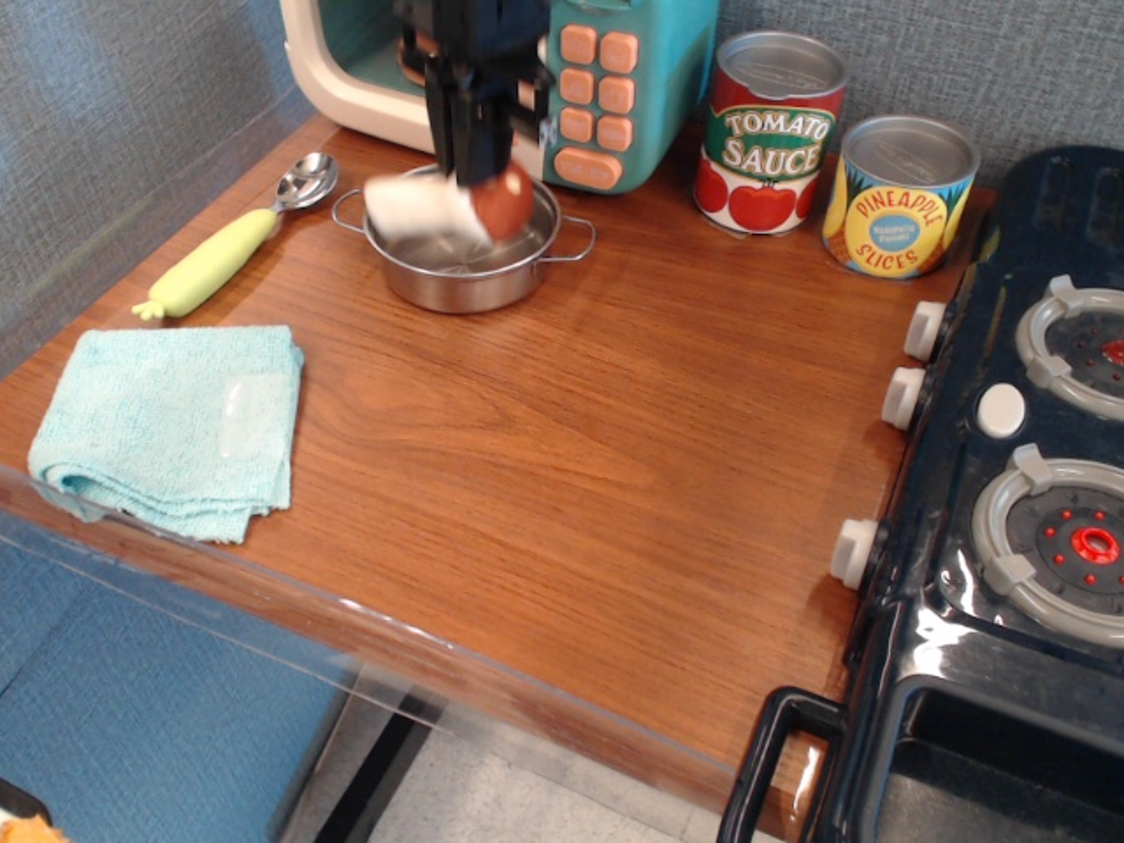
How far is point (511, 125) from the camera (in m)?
0.47
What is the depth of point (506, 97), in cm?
46.8
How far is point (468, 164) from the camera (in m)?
0.49
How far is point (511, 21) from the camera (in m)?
0.46
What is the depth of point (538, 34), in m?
0.47
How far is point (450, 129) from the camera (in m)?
0.50
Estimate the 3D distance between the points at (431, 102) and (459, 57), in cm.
3.4
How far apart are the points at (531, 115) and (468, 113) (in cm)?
3.1
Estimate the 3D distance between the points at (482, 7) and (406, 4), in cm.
6.5
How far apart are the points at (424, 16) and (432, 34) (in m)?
0.02
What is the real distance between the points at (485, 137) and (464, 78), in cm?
2.9
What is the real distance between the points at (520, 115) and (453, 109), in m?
0.05
